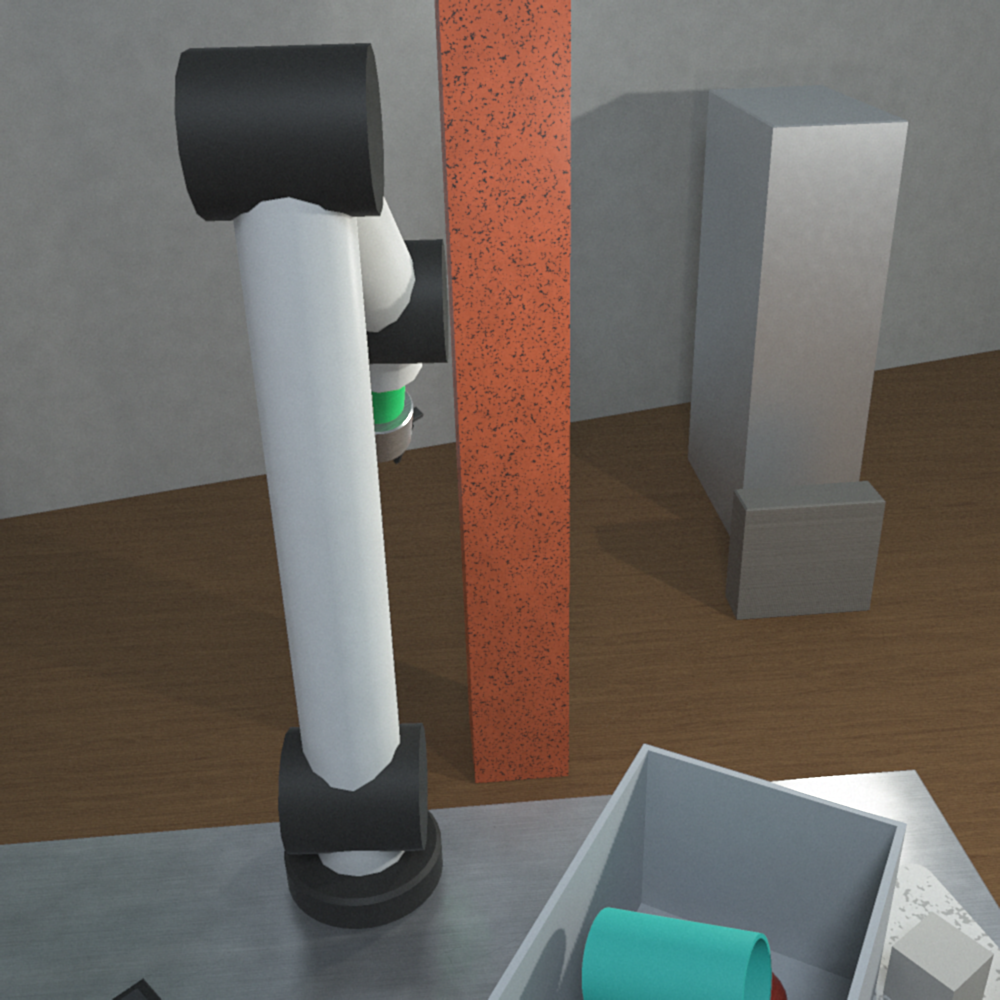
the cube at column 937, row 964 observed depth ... 2.8 ft
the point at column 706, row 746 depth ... 7.5 ft
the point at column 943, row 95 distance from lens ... 12.1 ft
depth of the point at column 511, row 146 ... 5.4 ft
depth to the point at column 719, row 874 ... 3.0 ft
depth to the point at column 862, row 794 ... 3.5 ft
